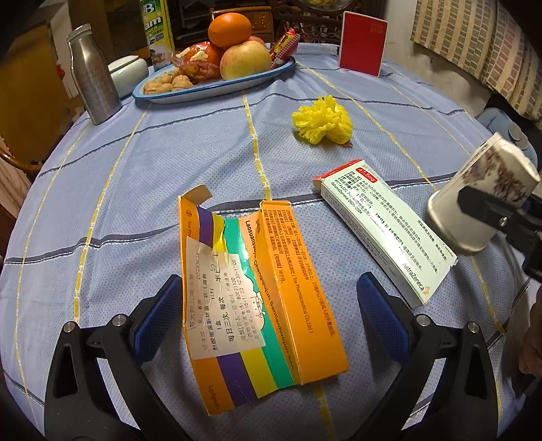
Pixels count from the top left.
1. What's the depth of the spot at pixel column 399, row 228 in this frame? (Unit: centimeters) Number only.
10.7
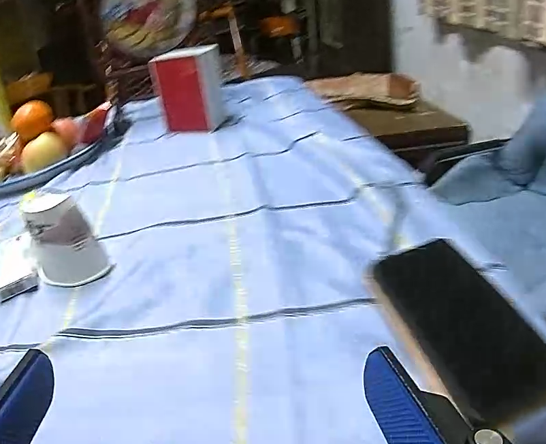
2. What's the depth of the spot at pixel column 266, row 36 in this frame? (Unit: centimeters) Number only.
325.6
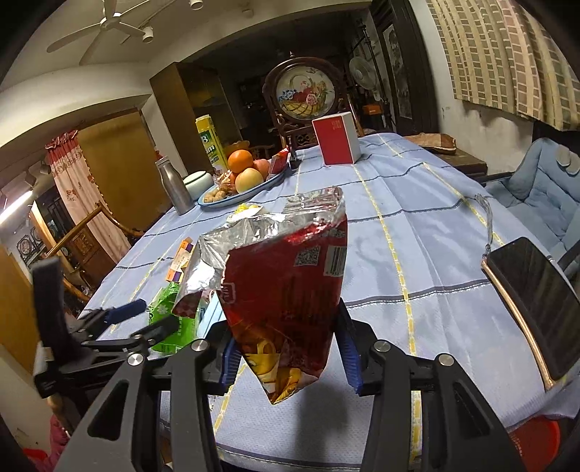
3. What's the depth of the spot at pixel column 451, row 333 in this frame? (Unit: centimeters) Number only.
15.0
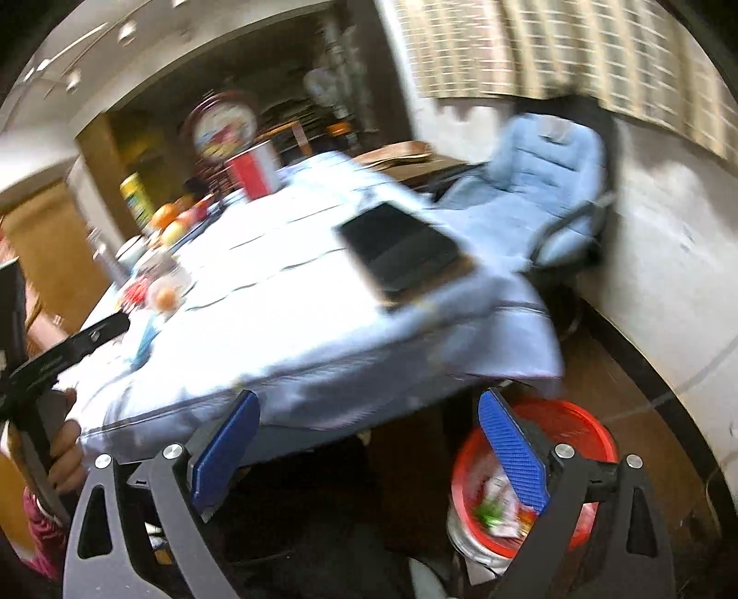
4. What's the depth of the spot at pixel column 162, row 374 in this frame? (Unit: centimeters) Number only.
22.8
